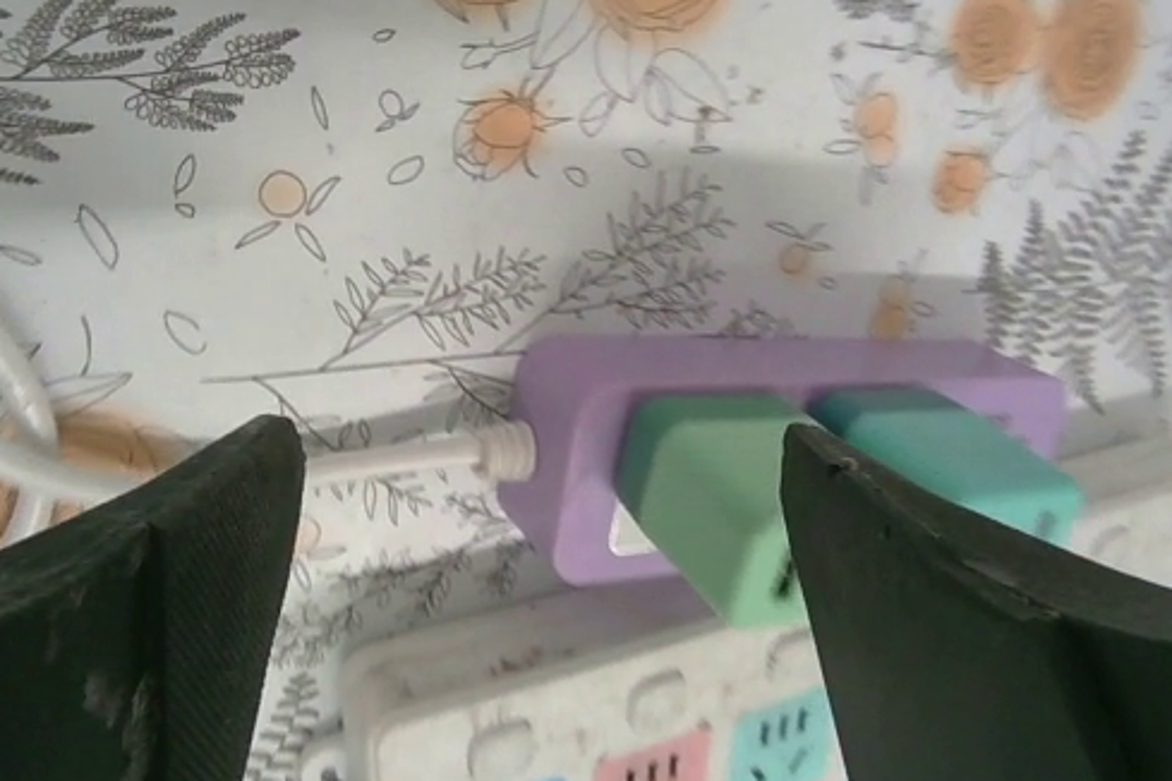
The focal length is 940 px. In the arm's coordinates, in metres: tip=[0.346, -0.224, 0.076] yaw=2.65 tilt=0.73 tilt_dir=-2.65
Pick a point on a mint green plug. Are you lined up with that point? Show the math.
Mint green plug: pixel (708, 499)
Spot straight below the gripper: (406, 329)
Offset right in the picture ≈ 0.037 m
Offset up in the picture ≈ -0.021 m
Picture right, in the arm's axes = (cos(yaw), sin(yaw)) = (cos(2.65), sin(2.65)) = (-0.882, 0.472)
Picture up, in the arm's axes = (-sin(yaw), cos(yaw)) = (-0.472, -0.882)
Move = offset right * picture right + offset up * picture up = 0.037 * (-0.882, 0.472) + (-0.021) * (-0.472, -0.882) = (-0.023, 0.036) m
Target = tip + move = (0.346, -0.224) + (-0.023, 0.036) = (0.323, -0.188) m
Distance to move = sqrt((-0.023)^2 + 0.036^2) = 0.043 m
Lined up (within 0.02 m)? 0.043 >= 0.02, so no
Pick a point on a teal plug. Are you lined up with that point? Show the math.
Teal plug: pixel (945, 449)
Spot straight below the gripper: (406, 329)
Offset right in the picture ≈ 0.099 m
Offset up in the picture ≈ -0.023 m
Picture right, in the arm's axes = (cos(yaw), sin(yaw)) = (cos(2.65), sin(2.65)) = (-0.882, 0.472)
Picture up, in the arm's axes = (-sin(yaw), cos(yaw)) = (-0.472, -0.882)
Move = offset right * picture right + offset up * picture up = 0.099 * (-0.882, 0.472) + (-0.023) * (-0.472, -0.882) = (-0.076, 0.067) m
Target = tip + move = (0.346, -0.224) + (-0.076, 0.067) = (0.270, -0.157) m
Distance to move = sqrt((-0.076)^2 + 0.067^2) = 0.101 m
Lined up (within 0.02 m)? 0.101 >= 0.02, so no
